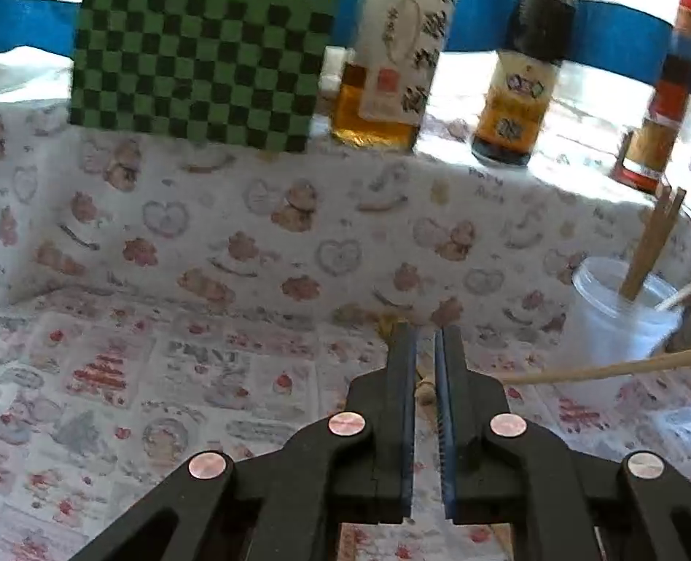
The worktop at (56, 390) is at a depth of 24 cm.
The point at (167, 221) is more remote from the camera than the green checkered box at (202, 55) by 7 cm.
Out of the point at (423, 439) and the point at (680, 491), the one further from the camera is the point at (423, 439).
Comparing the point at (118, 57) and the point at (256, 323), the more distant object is the point at (256, 323).
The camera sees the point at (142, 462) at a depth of 22 cm.
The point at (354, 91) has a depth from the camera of 30 cm.
